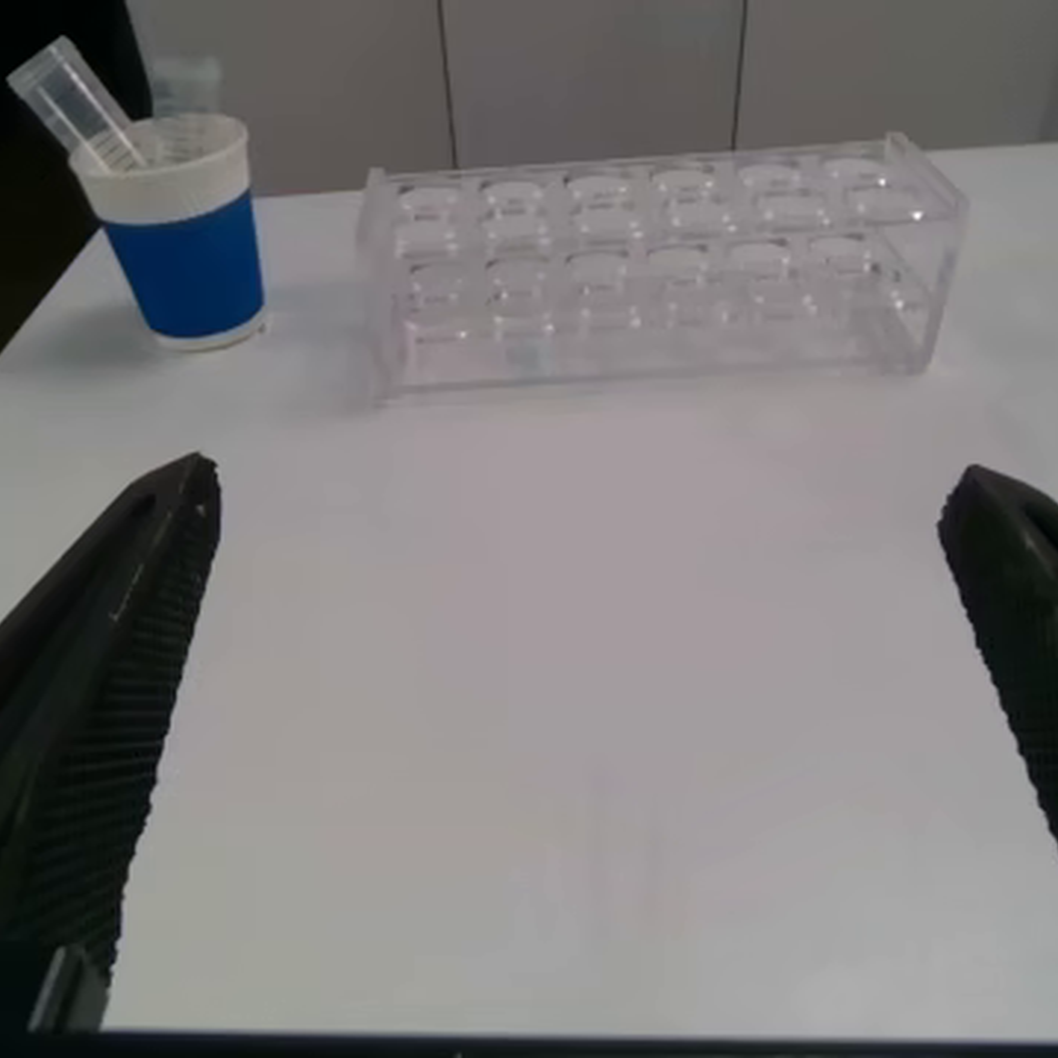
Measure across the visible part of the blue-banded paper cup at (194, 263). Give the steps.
Physical span ≈ 8.8 cm
Opposite edges: (164, 165), (219, 345)
Span in the image = √((219 - 164)² + (345 - 165)²) = 188 px
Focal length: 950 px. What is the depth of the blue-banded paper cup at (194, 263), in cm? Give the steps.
Distance = focal length · physical span / span in the image = 950 · 8.8 / 188 = 44.5 cm
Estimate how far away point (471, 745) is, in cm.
27.4
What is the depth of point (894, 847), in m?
0.24
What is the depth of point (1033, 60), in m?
1.03
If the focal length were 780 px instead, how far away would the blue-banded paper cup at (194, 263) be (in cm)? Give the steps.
Distance = focal length · physical span / span in the image = 780 · 8.8 / 188 = 36.5 cm
